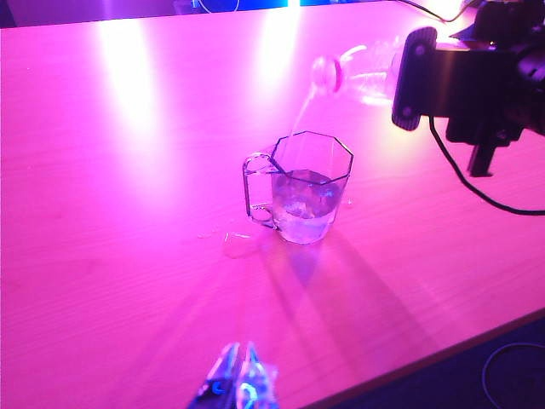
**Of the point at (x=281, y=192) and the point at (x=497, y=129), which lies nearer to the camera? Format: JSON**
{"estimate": "point at (x=497, y=129)"}

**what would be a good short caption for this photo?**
pouring water under pink light

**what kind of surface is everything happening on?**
it's a smooth tabletop that looks pink under the colored lighting.

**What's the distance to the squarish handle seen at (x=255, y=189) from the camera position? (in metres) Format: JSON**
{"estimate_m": 0.485}

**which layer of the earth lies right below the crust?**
the mantle

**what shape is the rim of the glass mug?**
the rim is a polygon with straight sides, roughly an octagon.

